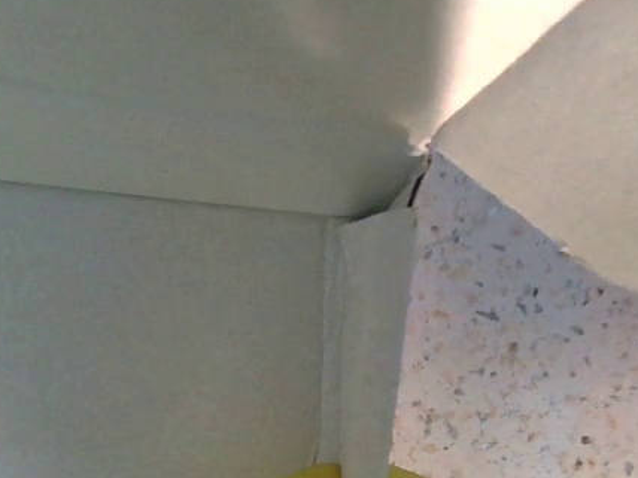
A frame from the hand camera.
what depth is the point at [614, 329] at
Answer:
The camera is 5.0 inches from the point at [614, 329].
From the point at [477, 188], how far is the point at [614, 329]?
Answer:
About 1.8 inches apart.
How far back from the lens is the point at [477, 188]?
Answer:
About 4.6 inches.
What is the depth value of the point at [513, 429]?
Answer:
It's roughly 4.7 inches from the lens.
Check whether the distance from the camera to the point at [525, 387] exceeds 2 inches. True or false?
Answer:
true
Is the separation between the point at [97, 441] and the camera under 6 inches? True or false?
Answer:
true
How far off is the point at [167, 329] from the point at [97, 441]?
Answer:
Roughly 1.0 inches in a straight line.
